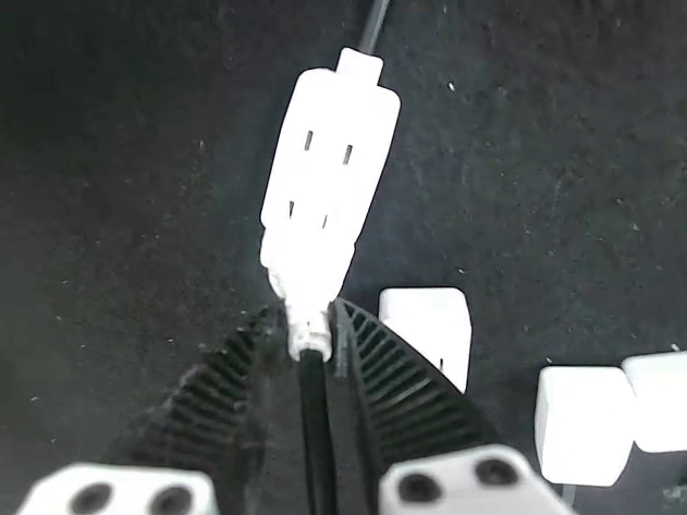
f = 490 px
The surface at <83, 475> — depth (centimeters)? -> approx. 7.6 centimeters
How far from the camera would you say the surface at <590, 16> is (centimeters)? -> approx. 13.6 centimeters
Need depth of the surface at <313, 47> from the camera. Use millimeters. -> approx. 145 millimeters
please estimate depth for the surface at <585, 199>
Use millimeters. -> approx. 161 millimeters
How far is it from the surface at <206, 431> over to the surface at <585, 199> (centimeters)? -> approx. 13.5 centimeters
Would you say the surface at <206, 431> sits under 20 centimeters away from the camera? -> yes
